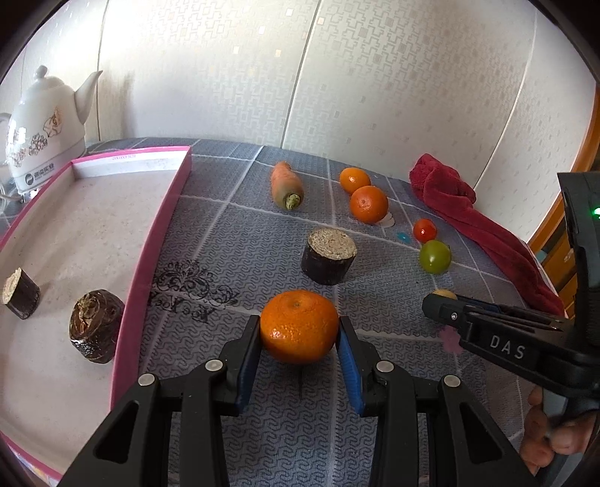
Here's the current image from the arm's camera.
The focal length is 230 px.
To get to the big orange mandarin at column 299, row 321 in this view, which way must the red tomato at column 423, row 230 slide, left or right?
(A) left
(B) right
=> A
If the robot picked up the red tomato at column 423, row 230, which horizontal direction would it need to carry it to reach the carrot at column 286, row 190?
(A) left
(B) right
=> A
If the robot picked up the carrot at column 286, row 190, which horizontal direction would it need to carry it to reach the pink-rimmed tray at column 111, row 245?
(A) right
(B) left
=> B
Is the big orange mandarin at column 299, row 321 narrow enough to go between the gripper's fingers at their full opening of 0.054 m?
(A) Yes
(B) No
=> A
